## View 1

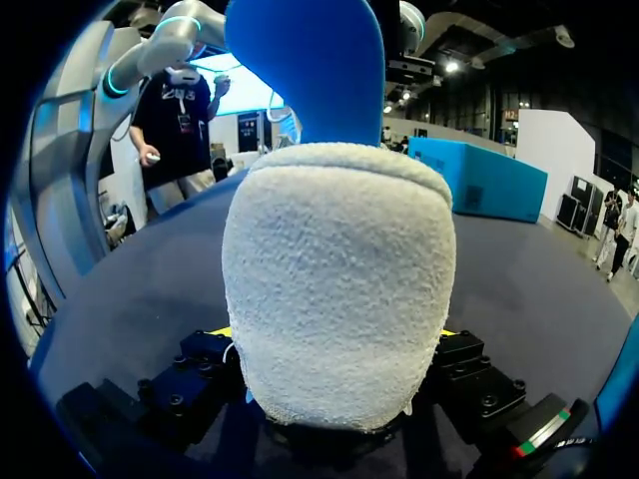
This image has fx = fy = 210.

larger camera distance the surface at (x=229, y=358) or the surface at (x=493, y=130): surface at (x=493, y=130)
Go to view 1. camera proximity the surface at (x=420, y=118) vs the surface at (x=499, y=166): surface at (x=499, y=166)
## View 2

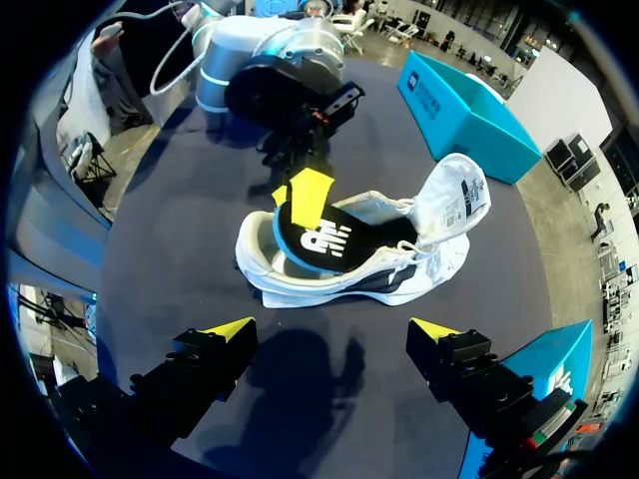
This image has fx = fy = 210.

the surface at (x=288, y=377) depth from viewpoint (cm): 21
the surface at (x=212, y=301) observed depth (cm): 22
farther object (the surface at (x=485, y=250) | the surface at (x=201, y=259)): surface at (x=485, y=250)
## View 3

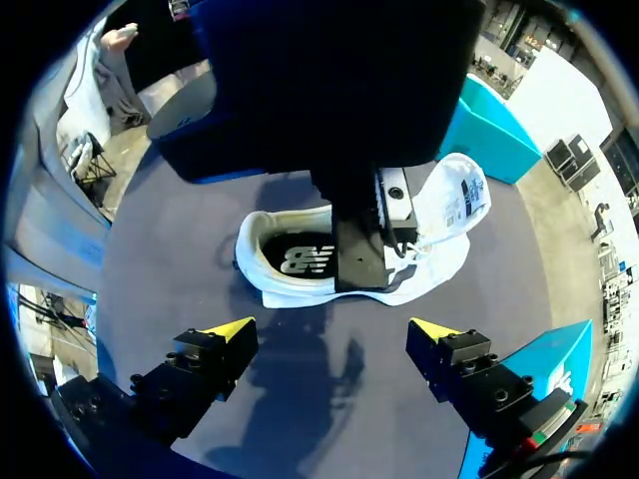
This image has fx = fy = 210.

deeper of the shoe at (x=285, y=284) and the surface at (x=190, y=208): surface at (x=190, y=208)
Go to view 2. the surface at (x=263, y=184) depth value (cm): 30
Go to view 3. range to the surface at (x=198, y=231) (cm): 25
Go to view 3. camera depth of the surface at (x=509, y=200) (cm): 39
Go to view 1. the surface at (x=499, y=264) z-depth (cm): 21
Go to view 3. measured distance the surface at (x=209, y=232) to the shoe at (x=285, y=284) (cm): 17
